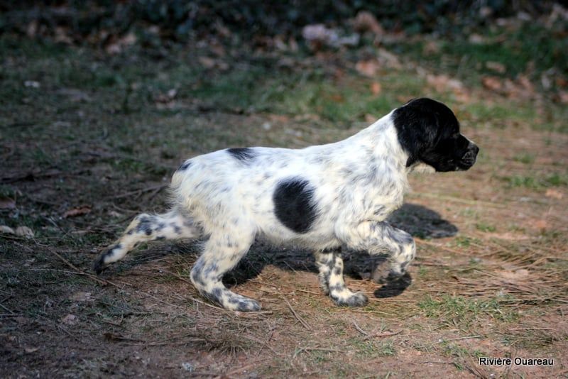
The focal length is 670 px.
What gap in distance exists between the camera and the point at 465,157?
196 inches

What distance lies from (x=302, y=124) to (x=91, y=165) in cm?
308

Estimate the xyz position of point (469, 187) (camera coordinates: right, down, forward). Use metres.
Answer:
(2.01, -0.02, 7.30)

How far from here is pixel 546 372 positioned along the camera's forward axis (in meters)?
4.05

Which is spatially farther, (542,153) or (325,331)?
(542,153)

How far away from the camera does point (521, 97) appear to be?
10.9 meters

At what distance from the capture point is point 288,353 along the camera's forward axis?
4109 millimetres

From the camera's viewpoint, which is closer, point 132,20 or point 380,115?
point 380,115

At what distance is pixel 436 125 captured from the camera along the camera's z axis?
471cm

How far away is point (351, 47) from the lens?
12.1m

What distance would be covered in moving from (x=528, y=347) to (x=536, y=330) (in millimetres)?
252

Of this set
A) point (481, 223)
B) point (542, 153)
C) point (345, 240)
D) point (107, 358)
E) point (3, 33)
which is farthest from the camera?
point (3, 33)

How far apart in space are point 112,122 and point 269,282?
383cm

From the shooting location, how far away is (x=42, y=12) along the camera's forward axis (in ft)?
37.7

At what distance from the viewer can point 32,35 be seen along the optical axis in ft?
35.5

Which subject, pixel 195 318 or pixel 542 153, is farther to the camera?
pixel 542 153

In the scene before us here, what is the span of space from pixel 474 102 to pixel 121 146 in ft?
18.2

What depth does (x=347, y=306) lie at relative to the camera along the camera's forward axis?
482cm

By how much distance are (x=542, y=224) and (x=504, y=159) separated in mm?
1971

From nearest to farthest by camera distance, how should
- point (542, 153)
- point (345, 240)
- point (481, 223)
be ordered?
point (345, 240) < point (481, 223) < point (542, 153)

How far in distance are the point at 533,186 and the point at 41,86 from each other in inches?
249

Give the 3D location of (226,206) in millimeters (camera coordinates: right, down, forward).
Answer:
(-383, 117, 4520)

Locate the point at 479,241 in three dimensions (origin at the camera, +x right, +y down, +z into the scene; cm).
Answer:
(174, 46, 599)
